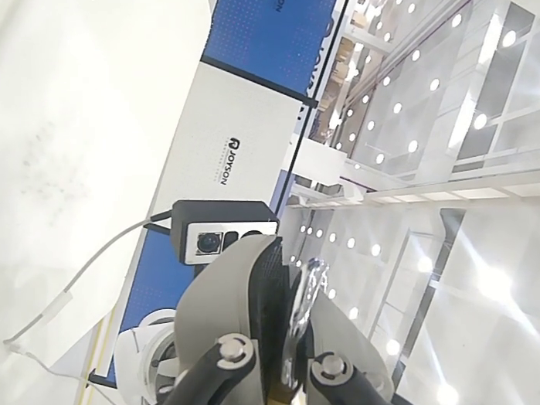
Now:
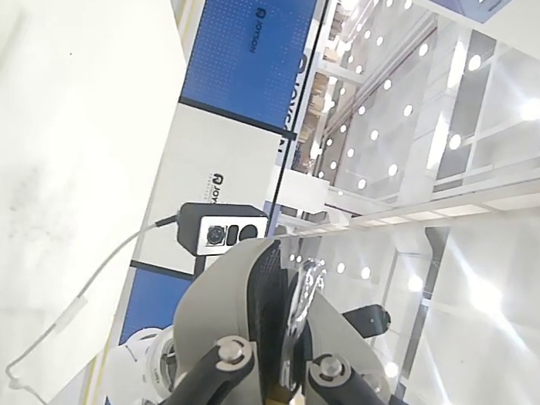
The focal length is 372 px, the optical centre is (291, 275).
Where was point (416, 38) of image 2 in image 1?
[450, 7]
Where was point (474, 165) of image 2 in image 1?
[498, 147]
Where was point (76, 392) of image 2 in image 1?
[81, 352]
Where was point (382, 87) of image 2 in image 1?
[409, 58]
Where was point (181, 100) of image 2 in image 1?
[203, 59]
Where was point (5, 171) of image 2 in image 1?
[19, 124]
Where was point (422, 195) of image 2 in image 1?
[440, 174]
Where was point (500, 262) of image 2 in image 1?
[513, 249]
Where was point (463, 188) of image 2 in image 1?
[484, 170]
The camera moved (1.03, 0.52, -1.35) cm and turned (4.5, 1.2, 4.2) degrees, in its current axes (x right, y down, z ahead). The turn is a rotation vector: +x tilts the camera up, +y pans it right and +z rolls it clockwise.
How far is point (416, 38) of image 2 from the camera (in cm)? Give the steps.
Same point in image 1: (450, 7)
Lens distortion: too large to triangulate
Depth: about 525.8 cm
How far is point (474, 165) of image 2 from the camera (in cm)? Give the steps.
Same point in image 1: (498, 147)
Lens distortion: small
Without the rotation = (498, 147) rotated by (-4.5, -1.2, -4.2) degrees = (475, 166)
Shift in x = 475 - 474 = 1 px, too small to triangulate
Depth: about 523.1 cm
